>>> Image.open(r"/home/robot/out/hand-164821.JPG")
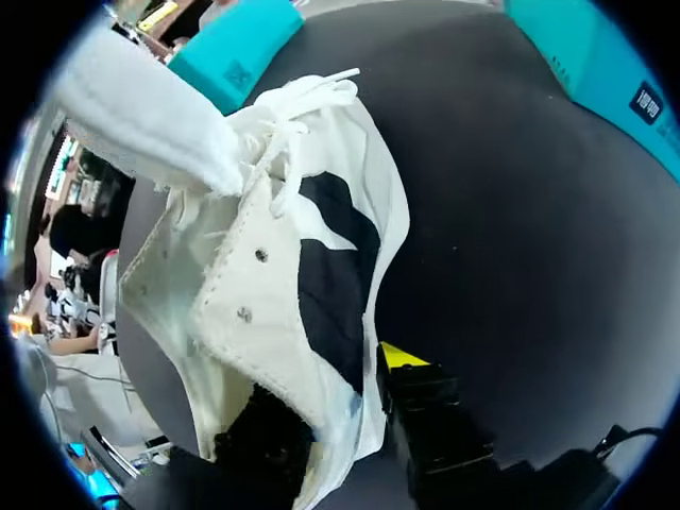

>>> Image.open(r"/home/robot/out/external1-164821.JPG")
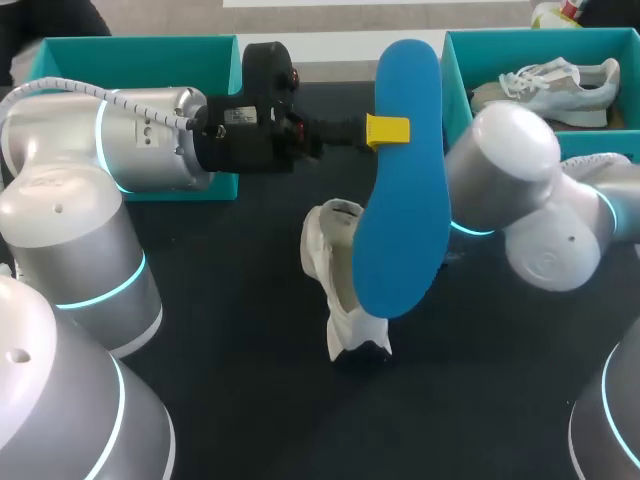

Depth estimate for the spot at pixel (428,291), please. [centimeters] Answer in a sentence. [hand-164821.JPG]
Relative to the camera, the spot at pixel (428,291) sits at a depth of 13.2 centimetres.
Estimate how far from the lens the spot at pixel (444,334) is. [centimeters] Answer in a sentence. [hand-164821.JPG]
In camera coordinates, the spot at pixel (444,334) has a depth of 12.6 centimetres.
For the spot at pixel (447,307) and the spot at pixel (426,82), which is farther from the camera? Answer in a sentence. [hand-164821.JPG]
As for the spot at pixel (447,307) and the spot at pixel (426,82), the farther away is the spot at pixel (426,82).
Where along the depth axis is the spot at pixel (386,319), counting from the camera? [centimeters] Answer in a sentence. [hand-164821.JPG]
The spot at pixel (386,319) has a depth from the camera of 13.8 centimetres.
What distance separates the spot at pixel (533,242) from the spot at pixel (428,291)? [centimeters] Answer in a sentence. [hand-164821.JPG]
A string stretched from the spot at pixel (533,242) to the spot at pixel (428,291) would measure 8.1 centimetres.
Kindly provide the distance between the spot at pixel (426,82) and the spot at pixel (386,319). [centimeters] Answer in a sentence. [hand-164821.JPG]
Going straight from the spot at pixel (426,82) to the spot at pixel (386,319) covers 20.8 centimetres.
